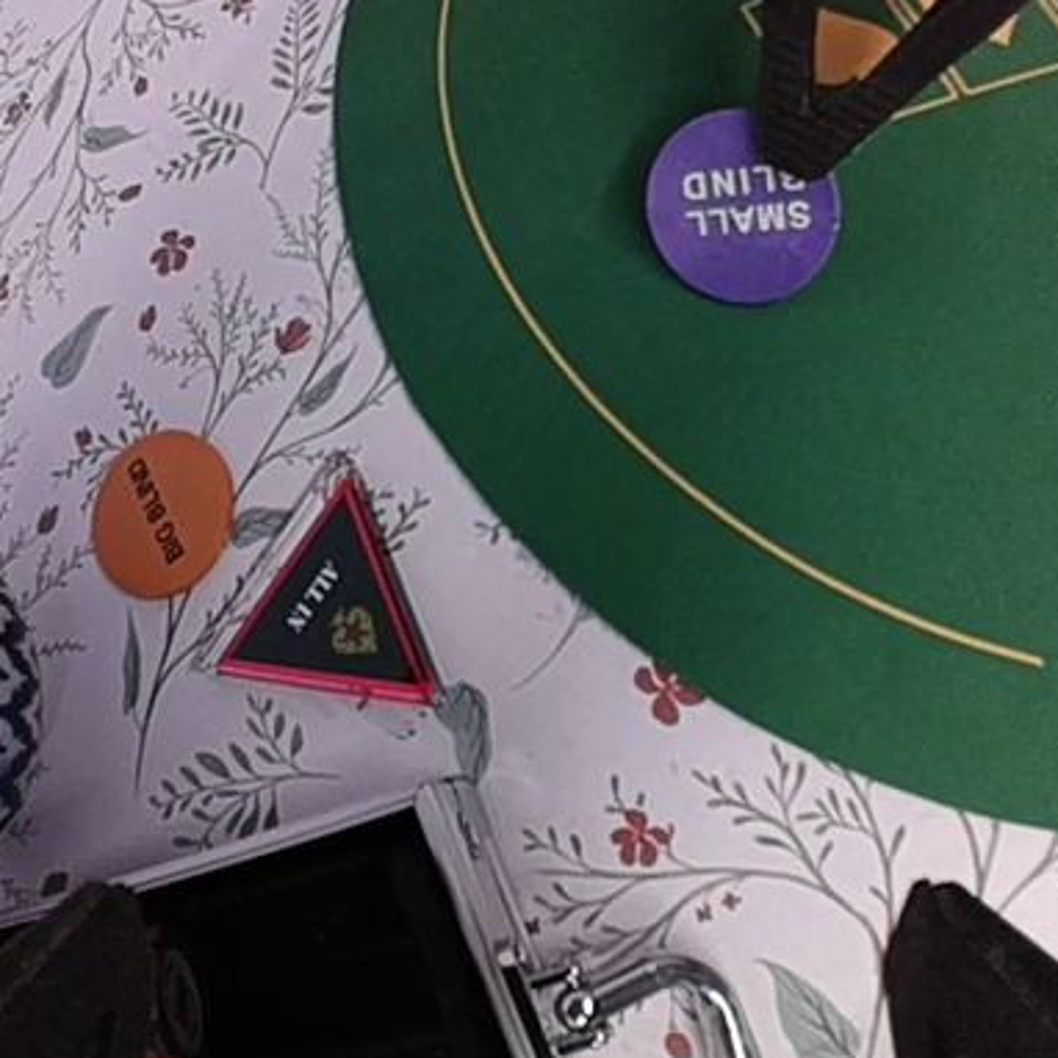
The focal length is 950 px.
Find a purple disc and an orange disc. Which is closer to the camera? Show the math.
Purple disc: pixel (749, 231), depth ≈ 21.4 cm
Orange disc: pixel (164, 513), depth ≈ 25.2 cm
Compare the depths: 21.4 < 25.2
Answer: purple disc
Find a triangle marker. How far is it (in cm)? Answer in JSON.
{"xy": [330, 630], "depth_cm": 22.7}
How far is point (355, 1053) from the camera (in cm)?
18.2
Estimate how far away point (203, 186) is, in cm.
28.7
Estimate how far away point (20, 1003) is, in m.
0.07
